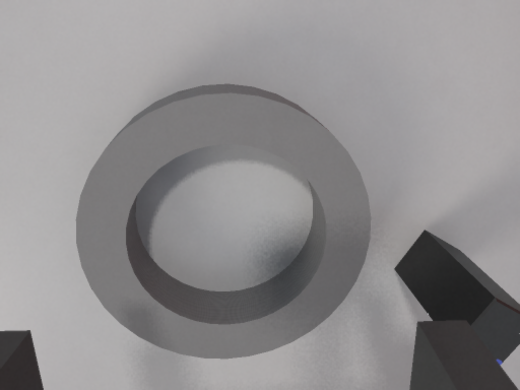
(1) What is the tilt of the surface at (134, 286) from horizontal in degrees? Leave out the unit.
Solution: 1
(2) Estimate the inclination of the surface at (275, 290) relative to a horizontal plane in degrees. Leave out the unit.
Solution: 90
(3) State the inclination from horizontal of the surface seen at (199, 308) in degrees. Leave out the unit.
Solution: 90
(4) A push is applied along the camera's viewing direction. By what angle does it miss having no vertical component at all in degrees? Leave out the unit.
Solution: 68
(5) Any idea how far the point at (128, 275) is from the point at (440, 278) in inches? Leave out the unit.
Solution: 4.9
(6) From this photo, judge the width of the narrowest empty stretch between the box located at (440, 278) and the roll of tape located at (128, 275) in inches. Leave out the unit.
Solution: 1.1
